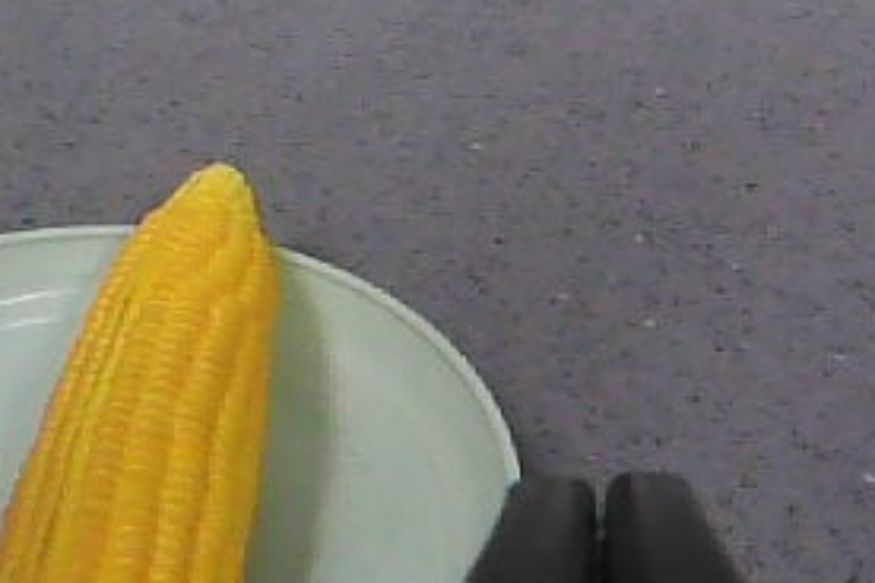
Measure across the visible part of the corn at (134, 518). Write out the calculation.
Actual size ≈ 5.0 cm
Opposite edges: (19, 480), (245, 555)
Apparent size = √((245 − 19)² + (555 − 480)²) = 238 px
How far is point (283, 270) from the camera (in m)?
0.42
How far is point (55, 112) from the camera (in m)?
0.49
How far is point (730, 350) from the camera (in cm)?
43.8
